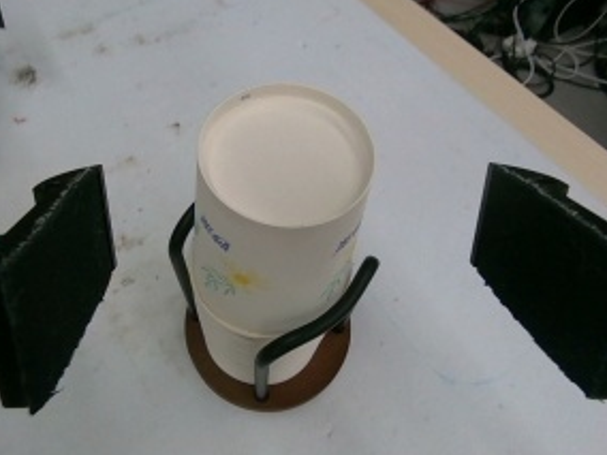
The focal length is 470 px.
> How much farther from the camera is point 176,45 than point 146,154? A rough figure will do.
7 cm.
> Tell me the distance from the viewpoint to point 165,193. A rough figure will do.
35 cm.
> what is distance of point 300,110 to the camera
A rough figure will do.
16 cm.
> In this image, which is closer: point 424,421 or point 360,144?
Point 360,144.
